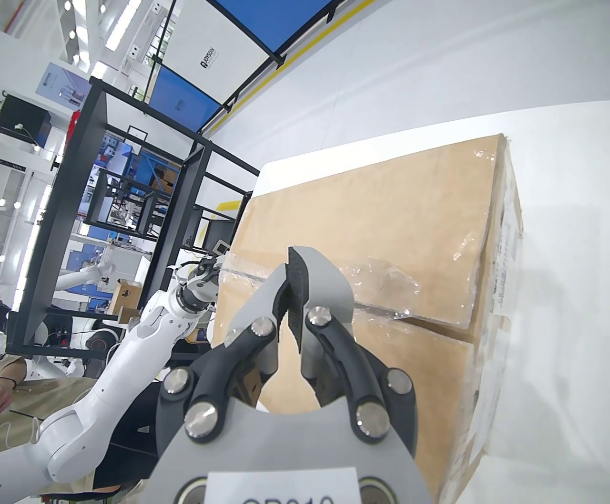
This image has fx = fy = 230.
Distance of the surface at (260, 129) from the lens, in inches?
88.7 in
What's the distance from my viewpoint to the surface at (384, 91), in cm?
122.6 cm
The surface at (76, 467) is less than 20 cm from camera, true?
no
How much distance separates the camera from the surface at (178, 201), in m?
0.973 m
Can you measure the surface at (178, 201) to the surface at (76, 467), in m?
0.857 m
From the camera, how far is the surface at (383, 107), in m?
1.204 m
